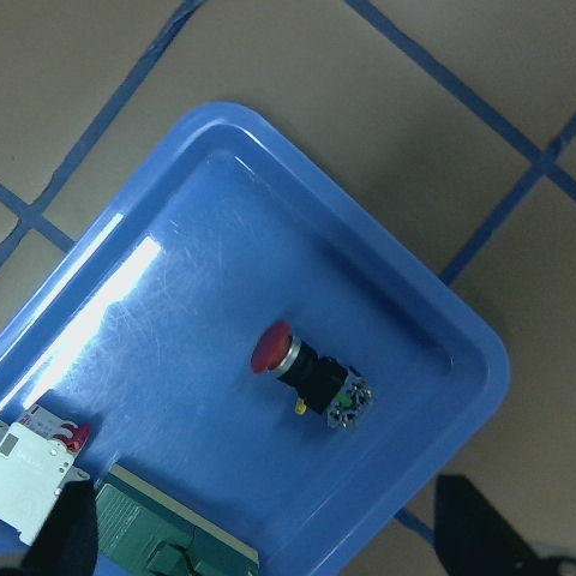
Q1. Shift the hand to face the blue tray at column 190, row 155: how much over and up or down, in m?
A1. Move 0.031 metres left and 0.119 metres up to align with the blue tray at column 190, row 155.

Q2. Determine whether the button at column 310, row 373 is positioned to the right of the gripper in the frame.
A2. yes

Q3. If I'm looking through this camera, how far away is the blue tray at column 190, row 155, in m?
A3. Around 0.343 metres.

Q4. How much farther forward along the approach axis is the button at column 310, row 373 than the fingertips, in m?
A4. The button at column 310, row 373: 0.186 metres.

